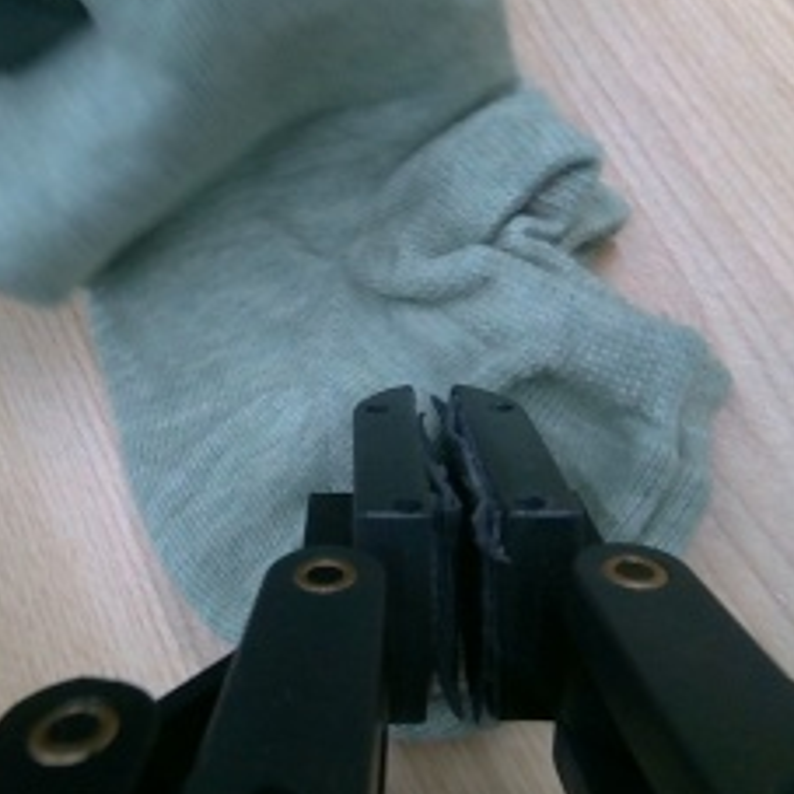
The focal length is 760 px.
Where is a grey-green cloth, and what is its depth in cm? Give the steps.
Location: (278, 162)
Opposite edges: (114, 405), (583, 140)
Size in pixels = sqrt((583 - 114)^2 + (405 - 140)^2) = 539 px
Actual size ≈ 8.3 cm
Depth = focal length * actual size / size in pixels = 760 * 8.3 / 539 = 11.7 cm
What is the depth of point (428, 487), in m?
0.07
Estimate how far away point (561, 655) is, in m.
0.07
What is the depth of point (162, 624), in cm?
11.3
